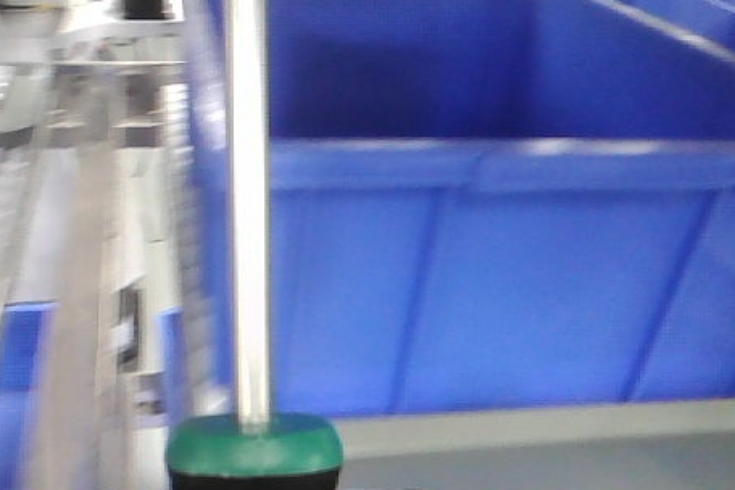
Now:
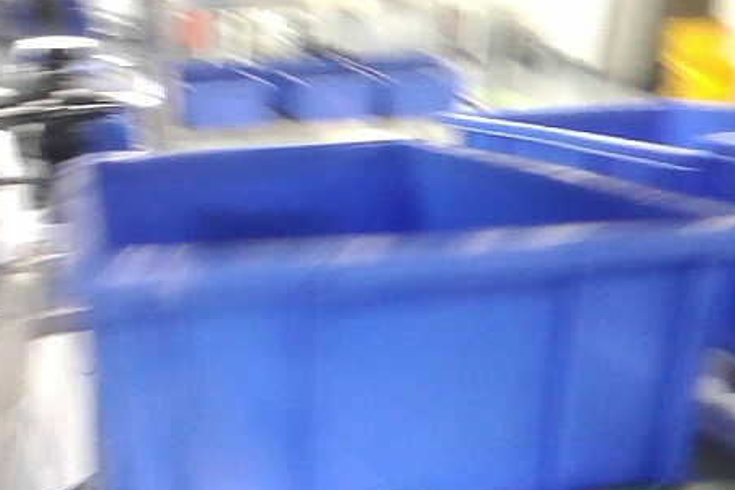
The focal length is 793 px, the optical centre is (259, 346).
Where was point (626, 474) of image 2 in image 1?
[714, 381]
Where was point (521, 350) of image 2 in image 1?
[643, 258]
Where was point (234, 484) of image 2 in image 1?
[339, 359]
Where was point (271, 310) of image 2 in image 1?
[405, 202]
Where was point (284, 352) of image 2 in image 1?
[409, 243]
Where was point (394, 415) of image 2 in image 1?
[503, 309]
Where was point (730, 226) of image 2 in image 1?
out of view
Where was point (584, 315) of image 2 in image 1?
[716, 229]
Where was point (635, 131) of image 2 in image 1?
out of view
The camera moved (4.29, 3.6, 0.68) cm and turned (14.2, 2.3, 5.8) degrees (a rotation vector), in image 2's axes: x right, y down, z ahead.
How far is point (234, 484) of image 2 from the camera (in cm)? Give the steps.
Same point in image 1: (339, 359)
Lens distortion: small
Corrected for the turn = (339, 359) rotated by (-14.2, -2.3, -5.8) degrees = (320, 553)
Shift in x = 320 − 234 = 86 px
Pixels from centre = 320 − 259 = 61 px
Depth = (focal length × move right − pixels from centre × move ahead) ÷ shift = (793 × 4.29 − 61 × 0.68) ÷ 86 = (3401.97 − 41.48) ÷ 86 = 3360.49 ÷ 86 = 39.1 cm
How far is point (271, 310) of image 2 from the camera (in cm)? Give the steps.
Same point in image 1: (405, 202)
Lens distortion: small
Corrected for the turn = (405, 202) rotated by (-14.2, -2.3, -5.8) degrees = (365, 388)
Shift in x = 365 − 271 = 94 px
Pixels from centre = 365 − 259 = 106 px
Depth = (focal length × move right − pixels from centre × move ahead) ÷ shift = (793 × 4.29 − 106 × 0.68) ÷ 94 = (3401.97 − 72.08) ÷ 94 = 3329.89 ÷ 94 = 35.4 cm
